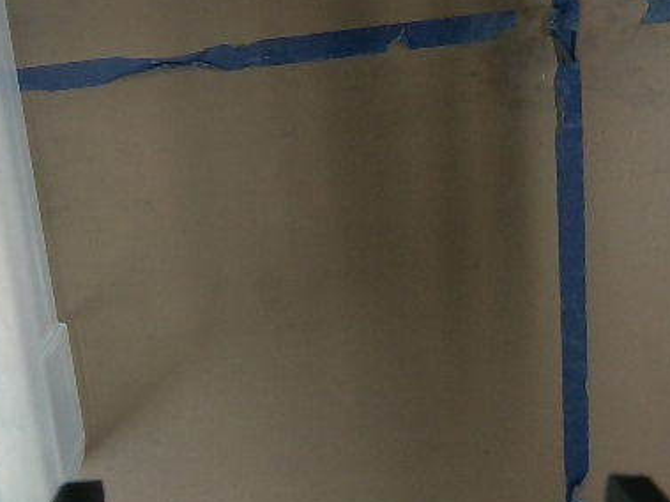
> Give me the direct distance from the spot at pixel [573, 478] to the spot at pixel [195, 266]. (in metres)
~0.18 meters
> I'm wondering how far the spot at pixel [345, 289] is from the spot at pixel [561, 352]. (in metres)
0.09 meters
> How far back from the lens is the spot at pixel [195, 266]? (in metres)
It's 0.33 meters away.
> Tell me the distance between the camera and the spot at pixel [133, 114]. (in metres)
The camera is 0.31 meters from the spot at pixel [133, 114].
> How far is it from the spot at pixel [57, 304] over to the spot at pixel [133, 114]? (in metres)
Looks like 0.09 meters.
